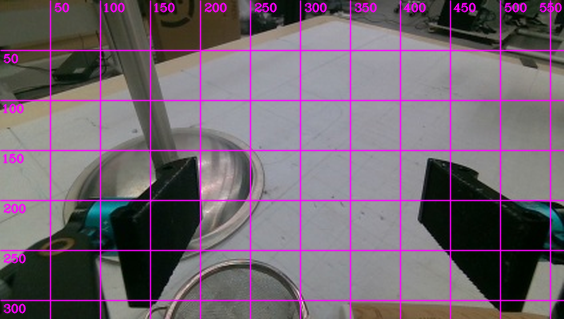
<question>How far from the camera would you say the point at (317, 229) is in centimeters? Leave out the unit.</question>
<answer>20.3</answer>
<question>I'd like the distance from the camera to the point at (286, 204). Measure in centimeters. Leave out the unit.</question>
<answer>22.0</answer>
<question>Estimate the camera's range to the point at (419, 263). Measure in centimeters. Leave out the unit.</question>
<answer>18.5</answer>
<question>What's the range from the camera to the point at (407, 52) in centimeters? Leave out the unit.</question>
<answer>49.6</answer>
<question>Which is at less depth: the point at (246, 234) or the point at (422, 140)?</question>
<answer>point at (246, 234)</answer>
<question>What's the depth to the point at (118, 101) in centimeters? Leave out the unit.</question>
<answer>32.7</answer>
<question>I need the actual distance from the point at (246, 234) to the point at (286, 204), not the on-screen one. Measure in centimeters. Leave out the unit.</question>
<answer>4.0</answer>
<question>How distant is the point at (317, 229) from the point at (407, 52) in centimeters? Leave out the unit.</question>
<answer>42.1</answer>
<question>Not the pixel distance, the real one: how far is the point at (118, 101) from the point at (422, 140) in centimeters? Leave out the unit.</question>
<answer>33.4</answer>
